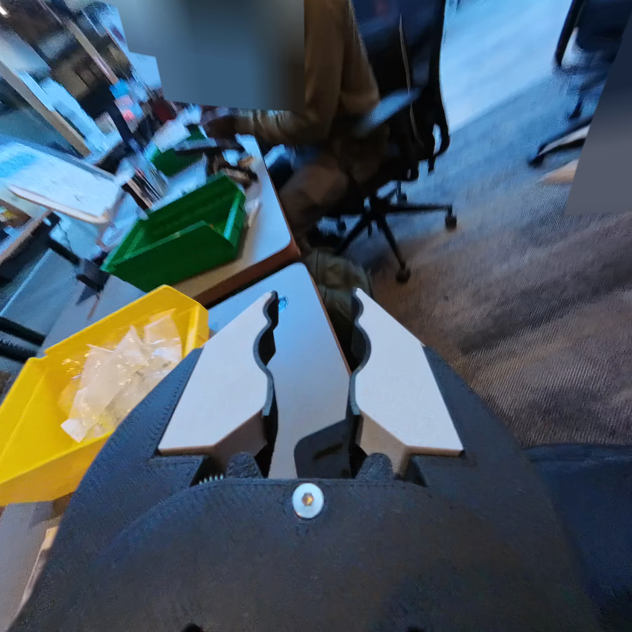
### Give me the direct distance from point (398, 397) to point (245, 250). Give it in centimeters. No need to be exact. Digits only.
56

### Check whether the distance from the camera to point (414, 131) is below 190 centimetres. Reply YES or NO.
YES

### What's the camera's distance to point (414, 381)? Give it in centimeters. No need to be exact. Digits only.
8

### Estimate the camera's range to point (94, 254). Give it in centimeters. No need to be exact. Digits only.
92

